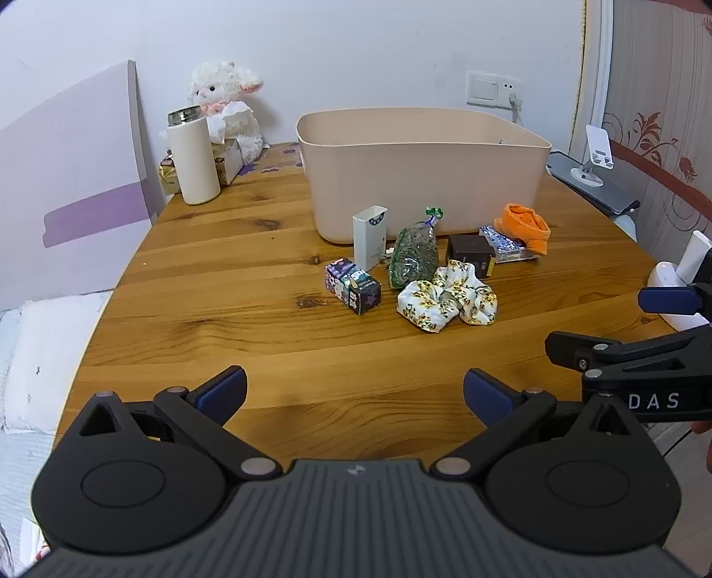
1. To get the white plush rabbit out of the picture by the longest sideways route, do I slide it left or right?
Right
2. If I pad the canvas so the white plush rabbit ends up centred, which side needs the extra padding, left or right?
Left
